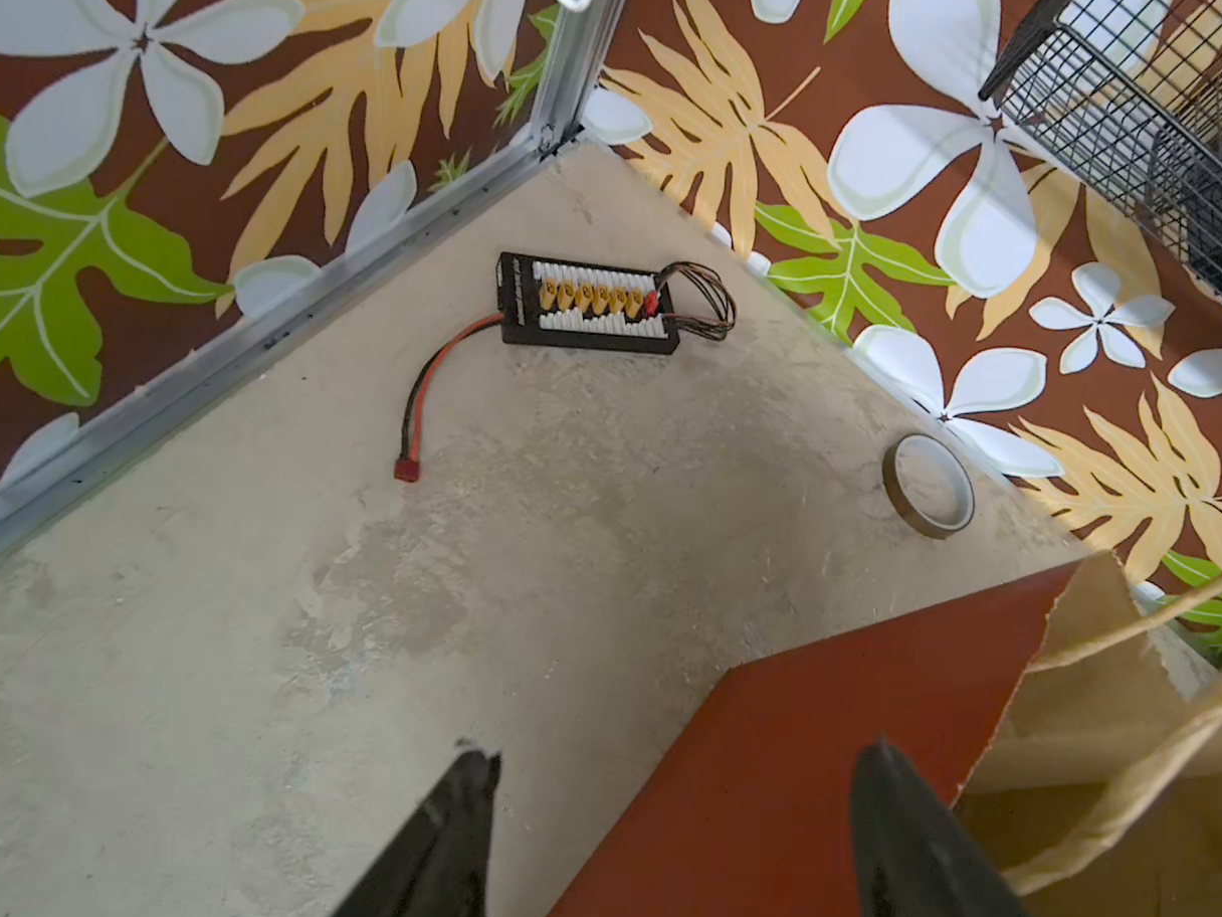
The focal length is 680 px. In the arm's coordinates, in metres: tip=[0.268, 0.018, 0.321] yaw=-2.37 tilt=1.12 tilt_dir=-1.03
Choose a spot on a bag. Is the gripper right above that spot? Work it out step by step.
Bag: pixel (774, 805)
Going straight down, the gripper lands at: (414, 862)
Gap right in the picture ~ 0.091 m
Gap up in the picture ~ 0.012 m
Picture right, in the arm's axes = (cos(yaw), sin(yaw)) = (cos(-2.37), sin(-2.37)) = (-0.717, -0.697)
Picture up, in the arm's axes = (-sin(yaw), cos(yaw)) = (0.697, -0.717)
Move = gap right * picture right + gap up * picture up = 0.091 * (-0.717, -0.697) + 0.012 * (0.697, -0.717) = (-0.057, -0.072) m
Goal = tip + move = (0.268, 0.018) + (-0.057, -0.072) = (0.211, -0.054) m
Length of the move = sqrt((-0.057)**2 + (-0.072)**2) = 0.092 m
Lined up (within 0.02 m)? 0.092 >= 0.02, so no
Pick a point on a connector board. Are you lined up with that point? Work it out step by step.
Connector board: pixel (586, 312)
Going straight down, the gripper lands at: (414, 862)
Gap right in the picture ~ 0.050 m
Gap up in the picture ~ 0.332 m
Picture right, in the arm's axes = (cos(yaw), sin(yaw)) = (cos(-2.37), sin(-2.37)) = (-0.717, -0.697)
Picture up, in the arm's axes = (-sin(yaw), cos(yaw)) = (0.697, -0.717)
Move = gap right * picture right + gap up * picture up = 0.050 * (-0.717, -0.697) + 0.332 * (0.697, -0.717) = (0.196, -0.273) m
Goal = tip + move = (0.268, 0.018) + (0.196, -0.273) = (0.464, -0.255) m
Length of the move = sqrt(0.196**2 + (-0.273)**2) = 0.336 m
Lined up (within 0.02 m)? 0.336 >= 0.02, so no
